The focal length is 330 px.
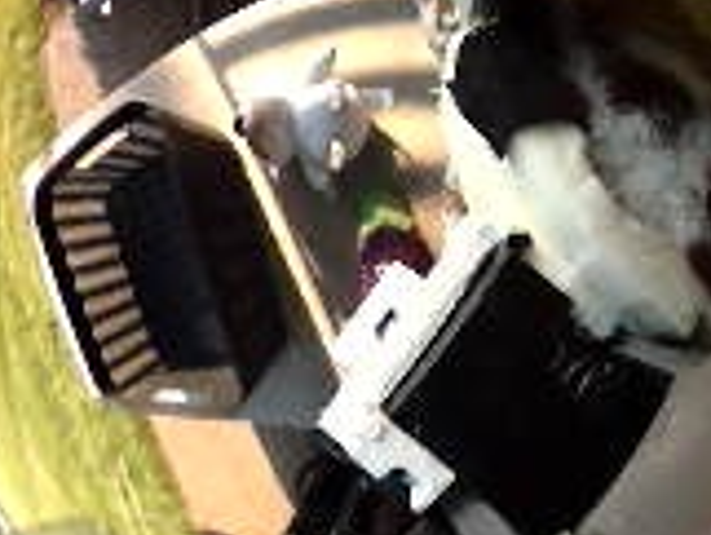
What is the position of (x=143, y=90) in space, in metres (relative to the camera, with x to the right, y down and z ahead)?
(-0.299, -0.289, 0.419)

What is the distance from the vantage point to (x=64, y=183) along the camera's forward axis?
0.355 meters

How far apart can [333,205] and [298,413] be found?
0.309 m

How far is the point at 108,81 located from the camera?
0.975m

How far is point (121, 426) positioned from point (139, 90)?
5.919 ft

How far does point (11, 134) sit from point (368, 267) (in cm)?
219.9

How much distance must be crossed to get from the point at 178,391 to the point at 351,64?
1.552 feet

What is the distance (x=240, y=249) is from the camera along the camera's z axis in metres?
0.365

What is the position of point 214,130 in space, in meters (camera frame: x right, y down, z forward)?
(-0.162, -0.175, 0.377)

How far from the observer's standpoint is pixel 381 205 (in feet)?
1.128

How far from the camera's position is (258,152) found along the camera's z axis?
34.1 centimetres

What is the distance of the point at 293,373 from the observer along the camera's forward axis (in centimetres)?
45.8

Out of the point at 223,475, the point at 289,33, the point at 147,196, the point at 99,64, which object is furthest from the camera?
the point at 223,475

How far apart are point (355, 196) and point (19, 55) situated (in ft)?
7.038

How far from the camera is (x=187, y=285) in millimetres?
458

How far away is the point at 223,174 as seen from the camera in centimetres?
35.9

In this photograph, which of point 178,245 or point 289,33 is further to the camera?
point 178,245

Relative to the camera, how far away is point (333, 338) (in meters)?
0.429

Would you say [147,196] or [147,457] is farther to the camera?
[147,457]

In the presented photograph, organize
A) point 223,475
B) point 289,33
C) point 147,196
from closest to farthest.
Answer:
point 289,33 → point 147,196 → point 223,475

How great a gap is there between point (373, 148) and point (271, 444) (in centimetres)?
119.8

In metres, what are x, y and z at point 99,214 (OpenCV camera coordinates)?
(-0.409, -0.105, 0.446)

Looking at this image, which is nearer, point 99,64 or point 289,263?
point 289,263
